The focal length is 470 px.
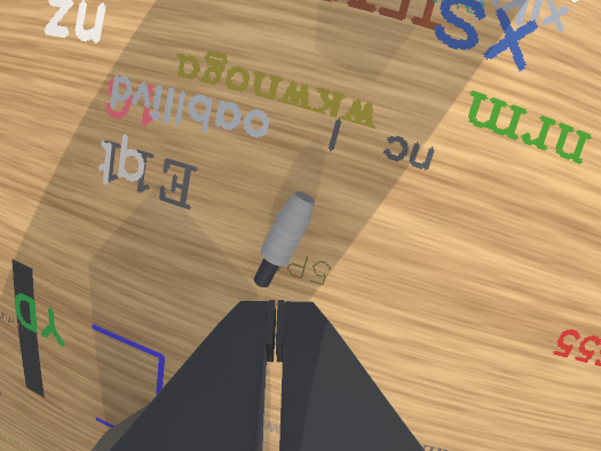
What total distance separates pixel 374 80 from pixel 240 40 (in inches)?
1.59

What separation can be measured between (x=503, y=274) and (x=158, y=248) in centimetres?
11.4

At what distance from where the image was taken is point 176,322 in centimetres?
16.8

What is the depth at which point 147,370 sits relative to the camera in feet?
0.594

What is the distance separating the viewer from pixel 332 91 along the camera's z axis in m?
0.128

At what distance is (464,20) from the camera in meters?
0.114

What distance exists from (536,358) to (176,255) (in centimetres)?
12.8

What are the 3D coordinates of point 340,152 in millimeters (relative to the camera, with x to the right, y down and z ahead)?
(11, -21, 134)

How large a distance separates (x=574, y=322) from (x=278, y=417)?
0.114 m

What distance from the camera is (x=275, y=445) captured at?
18.1 cm

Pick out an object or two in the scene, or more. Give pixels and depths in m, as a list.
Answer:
- plug (284, 236): 0.136 m

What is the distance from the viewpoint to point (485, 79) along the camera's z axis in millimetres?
118

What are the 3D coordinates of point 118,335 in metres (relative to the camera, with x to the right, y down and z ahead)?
(-0.074, 0.045, 0.178)

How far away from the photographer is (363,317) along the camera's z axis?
0.495ft

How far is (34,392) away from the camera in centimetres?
20.9
